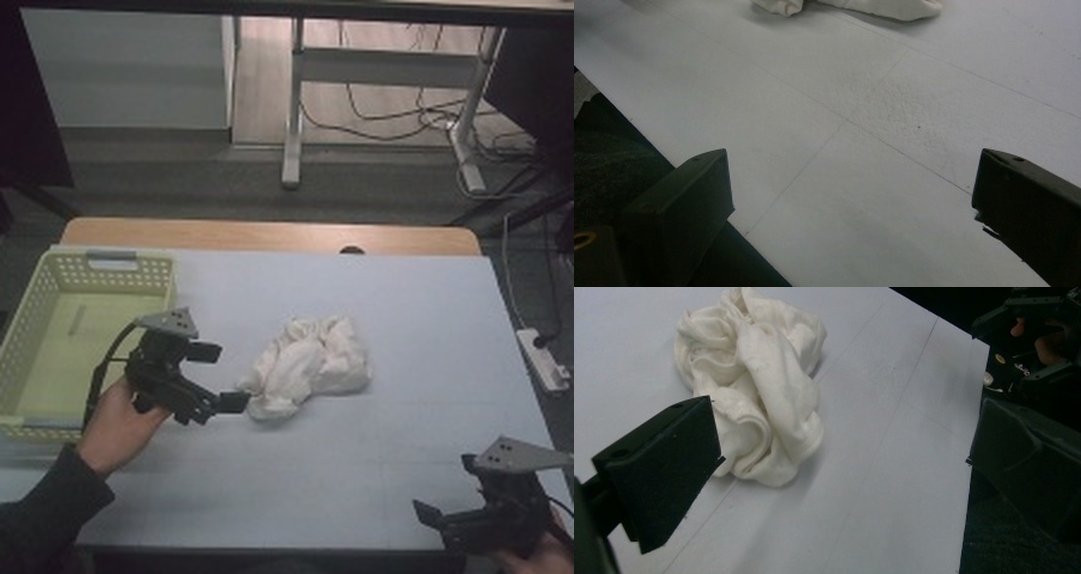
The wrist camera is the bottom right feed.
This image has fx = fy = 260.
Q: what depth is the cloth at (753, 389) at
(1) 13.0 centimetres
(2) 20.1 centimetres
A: (2) 20.1 centimetres
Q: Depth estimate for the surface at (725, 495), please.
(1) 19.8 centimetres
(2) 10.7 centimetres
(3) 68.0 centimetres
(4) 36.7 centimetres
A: (1) 19.8 centimetres
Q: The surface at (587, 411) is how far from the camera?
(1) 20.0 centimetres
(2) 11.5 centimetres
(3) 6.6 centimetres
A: (1) 20.0 centimetres
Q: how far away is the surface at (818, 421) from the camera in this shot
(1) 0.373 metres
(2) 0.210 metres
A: (2) 0.210 metres
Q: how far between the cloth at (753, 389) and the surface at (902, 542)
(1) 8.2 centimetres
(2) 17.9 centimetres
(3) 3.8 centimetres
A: (2) 17.9 centimetres
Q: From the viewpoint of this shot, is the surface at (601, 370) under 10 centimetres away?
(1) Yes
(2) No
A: (2) No
